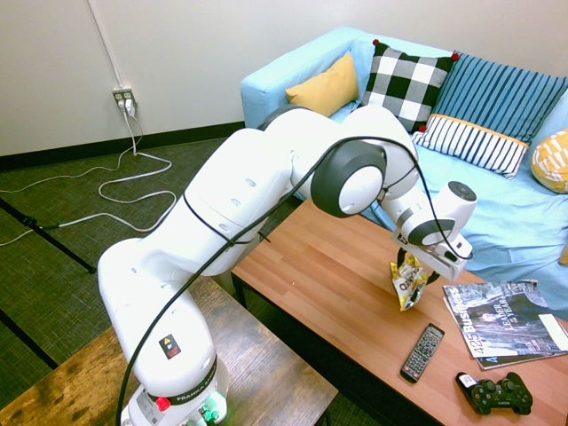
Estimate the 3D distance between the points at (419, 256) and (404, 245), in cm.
4.9
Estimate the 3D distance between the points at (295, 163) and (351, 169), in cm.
8.4
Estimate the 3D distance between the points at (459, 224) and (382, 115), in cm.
40.5
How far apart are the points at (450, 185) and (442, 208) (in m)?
0.06
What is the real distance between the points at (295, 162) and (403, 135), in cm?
17.8
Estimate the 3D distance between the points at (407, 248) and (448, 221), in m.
0.21
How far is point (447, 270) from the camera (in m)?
0.88
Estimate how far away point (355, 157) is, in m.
0.42
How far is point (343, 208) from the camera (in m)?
0.44
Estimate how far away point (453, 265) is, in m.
0.85
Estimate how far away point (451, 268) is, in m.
0.87
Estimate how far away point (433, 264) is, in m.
0.91
